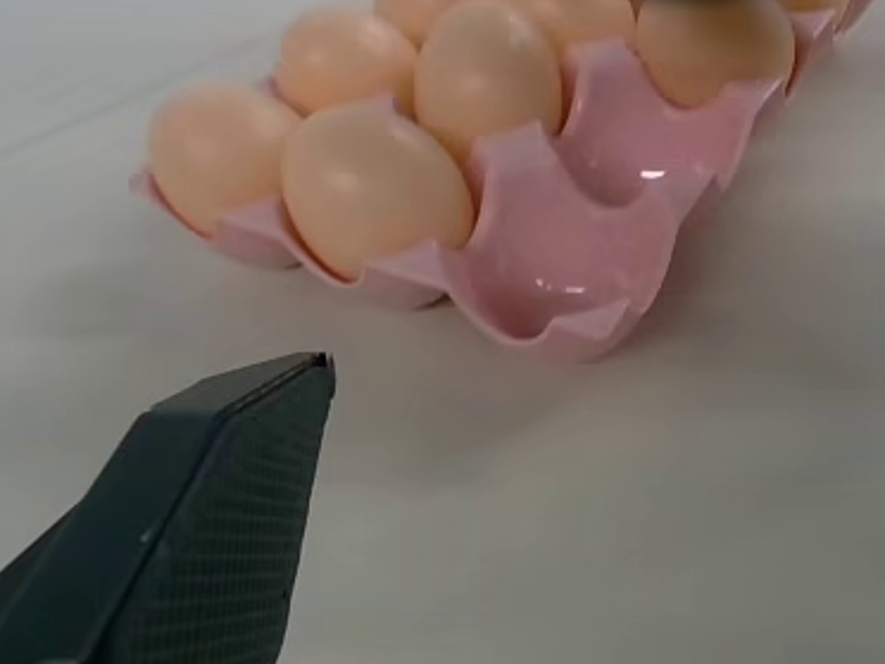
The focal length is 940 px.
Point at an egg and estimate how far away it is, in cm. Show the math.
Position in the image: (377, 189)
Edge pixels: (286, 210), (452, 160)
Apparent size = sqrt((452 - 286)^2 + (210 - 160)^2) = 173 px
Actual size ≈ 3.8 cm
Depth = focal length * actual size / apparent size = 940 * 3.8 / 173 = 20.6 cm
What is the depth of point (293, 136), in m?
0.20
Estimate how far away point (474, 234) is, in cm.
19.7
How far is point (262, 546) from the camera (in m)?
0.08
